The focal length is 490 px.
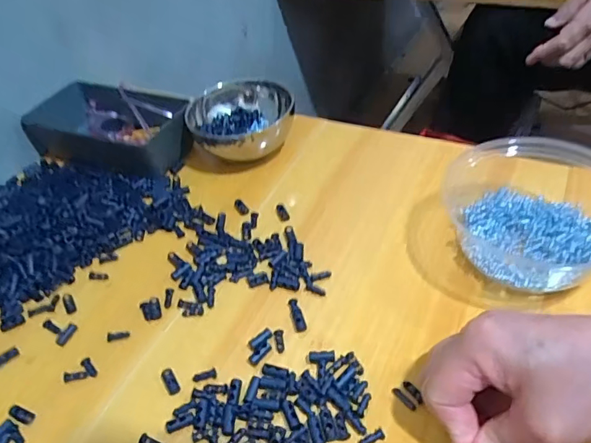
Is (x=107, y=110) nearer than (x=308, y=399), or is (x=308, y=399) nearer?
(x=308, y=399)

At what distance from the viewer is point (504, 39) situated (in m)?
0.78

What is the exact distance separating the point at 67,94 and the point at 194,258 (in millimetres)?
298

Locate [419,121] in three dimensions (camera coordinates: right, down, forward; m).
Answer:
(0.343, -0.278, 1.369)

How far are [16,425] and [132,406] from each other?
0.08 meters

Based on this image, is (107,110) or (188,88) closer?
(107,110)

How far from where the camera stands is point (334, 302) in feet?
1.26

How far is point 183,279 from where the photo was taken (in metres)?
0.41

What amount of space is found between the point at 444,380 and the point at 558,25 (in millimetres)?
608

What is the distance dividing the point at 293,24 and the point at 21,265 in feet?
3.60

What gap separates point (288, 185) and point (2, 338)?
0.28 meters

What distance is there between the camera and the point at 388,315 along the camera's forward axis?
1.210 ft

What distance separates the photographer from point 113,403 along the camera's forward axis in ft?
1.13

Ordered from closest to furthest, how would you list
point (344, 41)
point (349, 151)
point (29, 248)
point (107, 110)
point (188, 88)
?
point (29, 248), point (349, 151), point (107, 110), point (188, 88), point (344, 41)

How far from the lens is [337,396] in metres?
0.32

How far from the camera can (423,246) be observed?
1.347 ft

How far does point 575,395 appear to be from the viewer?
0.23 metres

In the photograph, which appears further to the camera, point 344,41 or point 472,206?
point 344,41

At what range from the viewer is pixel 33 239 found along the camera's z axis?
0.45 metres

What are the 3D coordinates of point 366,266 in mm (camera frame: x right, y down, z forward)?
(58, 37, 404)

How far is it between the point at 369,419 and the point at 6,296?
31.8 centimetres

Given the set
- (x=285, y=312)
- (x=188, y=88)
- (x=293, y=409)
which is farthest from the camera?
(x=188, y=88)

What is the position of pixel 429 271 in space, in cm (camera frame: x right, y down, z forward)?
(10.7, 4.0, 39.2)
